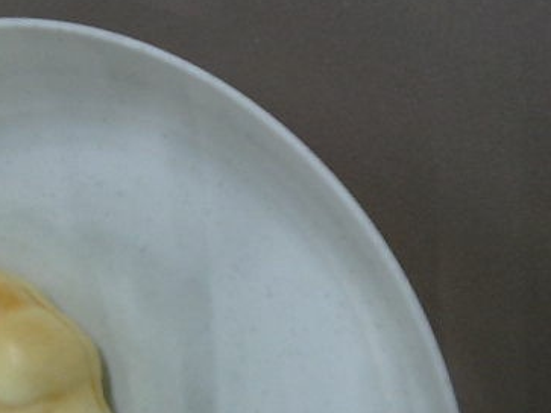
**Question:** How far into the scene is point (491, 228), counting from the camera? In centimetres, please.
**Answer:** I'd say 15 centimetres.

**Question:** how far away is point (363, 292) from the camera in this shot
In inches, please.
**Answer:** Looks like 6 inches.

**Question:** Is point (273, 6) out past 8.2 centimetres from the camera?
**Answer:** Yep.

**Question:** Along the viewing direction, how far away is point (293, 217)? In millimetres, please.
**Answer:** Depth: 151 millimetres.

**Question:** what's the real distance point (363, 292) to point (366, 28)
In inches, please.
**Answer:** Close to 2 inches.

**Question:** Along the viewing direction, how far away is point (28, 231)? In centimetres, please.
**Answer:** Looks like 18 centimetres.

